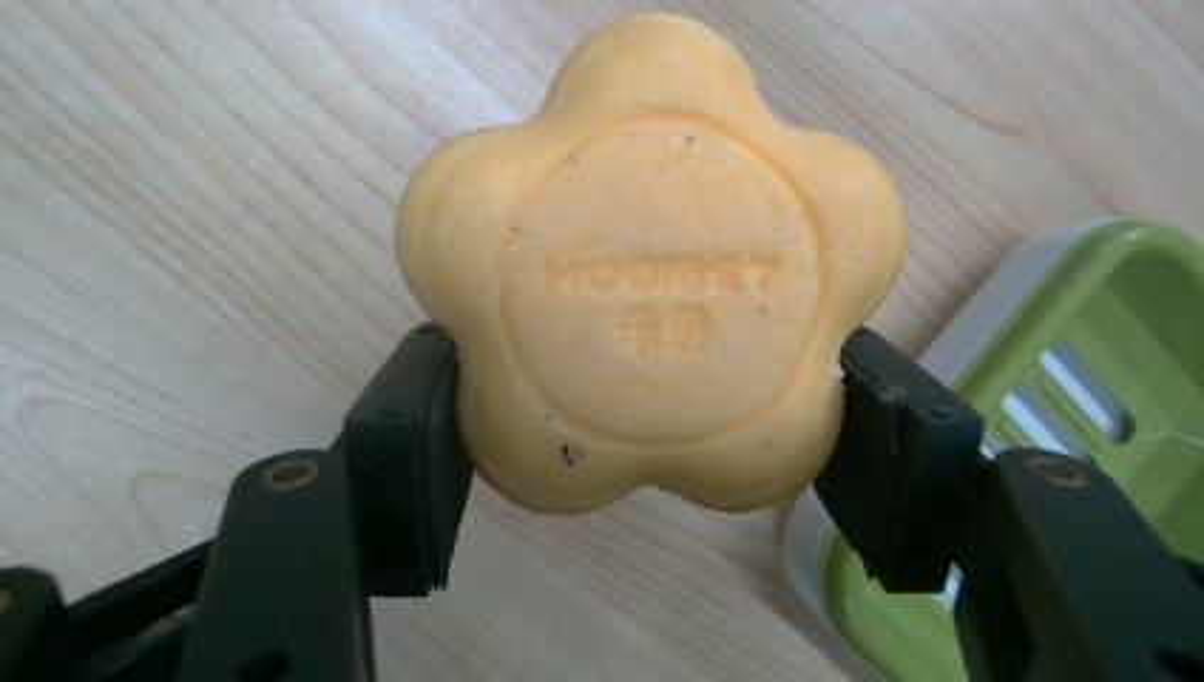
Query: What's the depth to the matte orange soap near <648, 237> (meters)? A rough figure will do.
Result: Depth: 0.07 m.
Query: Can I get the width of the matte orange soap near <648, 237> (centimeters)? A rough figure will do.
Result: Looks like 6 cm.
